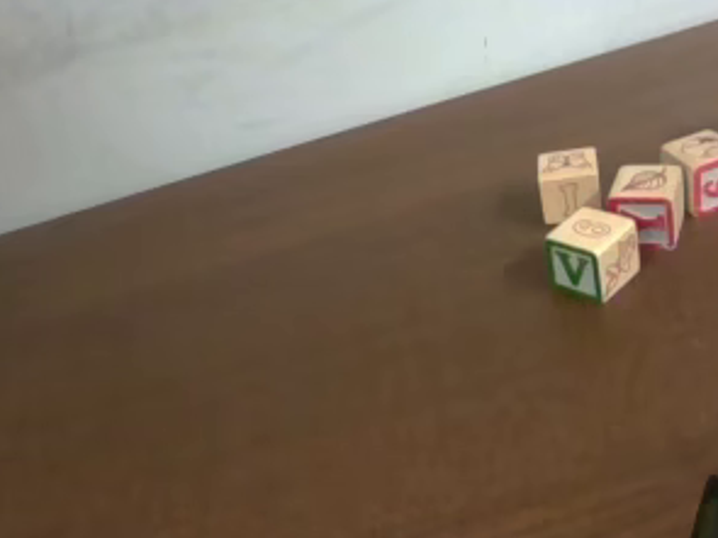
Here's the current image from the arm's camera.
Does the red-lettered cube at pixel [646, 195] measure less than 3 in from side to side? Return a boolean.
True
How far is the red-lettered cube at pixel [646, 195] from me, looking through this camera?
375 mm.
